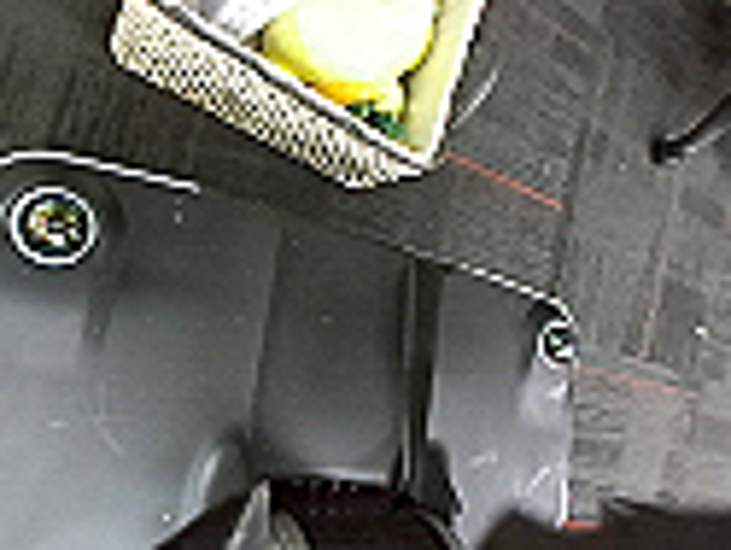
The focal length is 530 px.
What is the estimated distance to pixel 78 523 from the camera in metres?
0.356

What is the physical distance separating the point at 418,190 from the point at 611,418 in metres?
0.706

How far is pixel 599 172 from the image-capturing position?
3.694ft

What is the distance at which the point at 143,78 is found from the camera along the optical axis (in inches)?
25.12

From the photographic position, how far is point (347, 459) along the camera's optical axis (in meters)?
0.514

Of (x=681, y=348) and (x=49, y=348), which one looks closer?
(x=49, y=348)

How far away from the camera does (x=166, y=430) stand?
0.395m

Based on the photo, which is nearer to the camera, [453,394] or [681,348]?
[453,394]

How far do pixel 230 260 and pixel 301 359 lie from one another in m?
0.124

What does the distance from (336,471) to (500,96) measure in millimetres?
743

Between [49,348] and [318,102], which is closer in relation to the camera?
[49,348]

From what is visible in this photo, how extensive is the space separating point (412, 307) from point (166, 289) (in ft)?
0.890

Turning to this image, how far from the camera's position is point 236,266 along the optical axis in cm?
43.7

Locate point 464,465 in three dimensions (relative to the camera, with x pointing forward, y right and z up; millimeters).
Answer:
(560, 105, -203)

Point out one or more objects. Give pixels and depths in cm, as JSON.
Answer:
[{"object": "basket", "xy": [271, 108], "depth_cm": 61.7}, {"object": "dark grey carpet floor", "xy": [669, 295], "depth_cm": 127.8}]

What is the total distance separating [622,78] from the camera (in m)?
1.158

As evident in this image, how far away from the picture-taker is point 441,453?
543mm

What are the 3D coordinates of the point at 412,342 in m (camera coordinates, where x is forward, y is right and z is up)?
(0.568, 0.050, -0.073)
